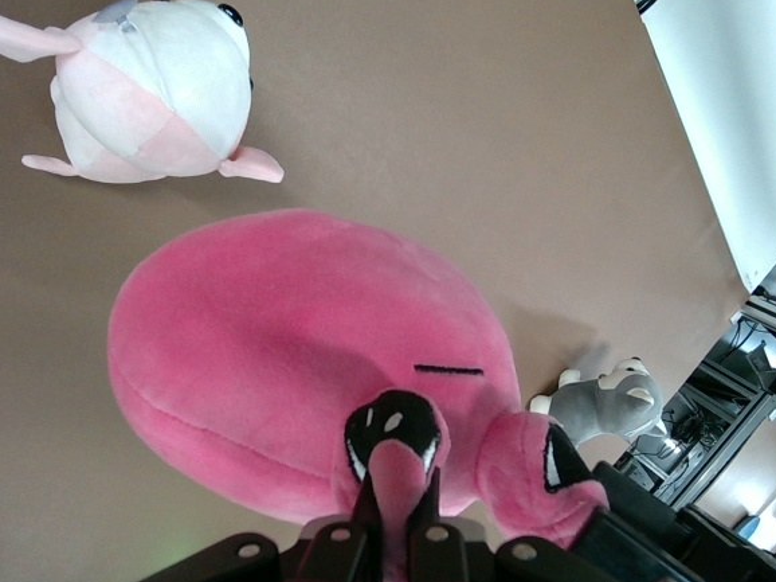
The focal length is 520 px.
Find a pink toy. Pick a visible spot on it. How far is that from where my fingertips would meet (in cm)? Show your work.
Where the fingertips would meet: pixel (401, 514), depth ≈ 16.4 cm
Pink toy: pixel (297, 351), depth ≈ 18.2 cm
Forward = object depth - fingertip depth = 18.2 - 16.4 = 1.8 cm
Right of the fingertips ≈ -3.7 cm
Down from the fingertips ≈ -5.0 cm
Straight-line distance = √(forward² + right² + down²) = √(1.8² + (-3.7)² + (-5.0)²) = 6.5 cm
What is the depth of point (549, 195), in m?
0.700
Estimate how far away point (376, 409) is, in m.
0.156
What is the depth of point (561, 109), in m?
0.645
